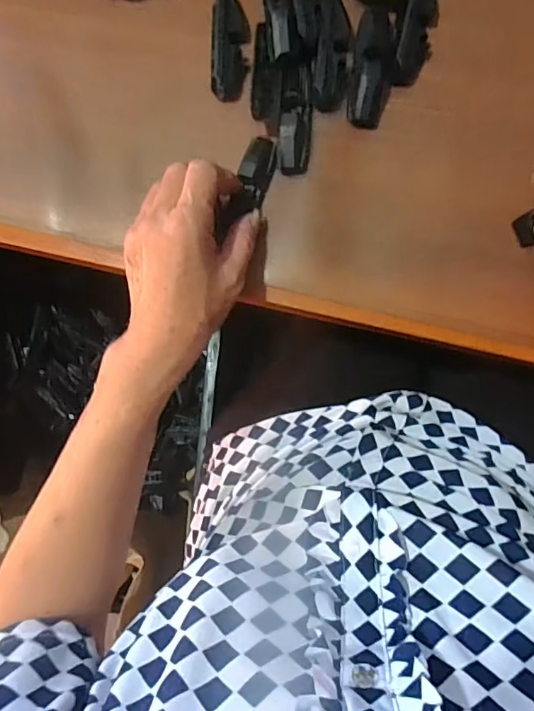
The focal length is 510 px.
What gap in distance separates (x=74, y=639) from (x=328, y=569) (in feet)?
0.528

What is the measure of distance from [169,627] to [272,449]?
0.180 m

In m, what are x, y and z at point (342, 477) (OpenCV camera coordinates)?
(0.053, 0.087, 0.359)

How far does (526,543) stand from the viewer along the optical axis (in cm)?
33.3

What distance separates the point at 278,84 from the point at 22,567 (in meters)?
0.357

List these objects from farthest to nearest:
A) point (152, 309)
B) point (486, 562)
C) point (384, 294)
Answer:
point (384, 294)
point (152, 309)
point (486, 562)

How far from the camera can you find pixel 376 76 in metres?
0.352

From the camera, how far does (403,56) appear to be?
0.364 metres

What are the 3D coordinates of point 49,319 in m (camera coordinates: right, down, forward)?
(-0.378, -0.061, 0.879)

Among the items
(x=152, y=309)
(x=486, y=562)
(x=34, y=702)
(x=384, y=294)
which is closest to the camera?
(x=34, y=702)

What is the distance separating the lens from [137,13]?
1.317 ft

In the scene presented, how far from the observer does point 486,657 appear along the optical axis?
241 millimetres

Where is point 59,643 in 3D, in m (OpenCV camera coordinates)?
(-0.122, 0.170, 0.287)

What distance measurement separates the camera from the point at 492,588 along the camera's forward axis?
0.892 ft

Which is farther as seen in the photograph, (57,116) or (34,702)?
(57,116)

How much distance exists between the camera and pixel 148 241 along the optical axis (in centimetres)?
31.5

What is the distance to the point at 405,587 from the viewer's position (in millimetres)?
279

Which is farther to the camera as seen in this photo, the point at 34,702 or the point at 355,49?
the point at 355,49

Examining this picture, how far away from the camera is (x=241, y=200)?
0.368m

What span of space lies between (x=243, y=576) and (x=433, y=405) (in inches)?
9.04

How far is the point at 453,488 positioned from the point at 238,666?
18.6 cm

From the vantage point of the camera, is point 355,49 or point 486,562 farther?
point 355,49

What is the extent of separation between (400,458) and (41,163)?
1.159 ft
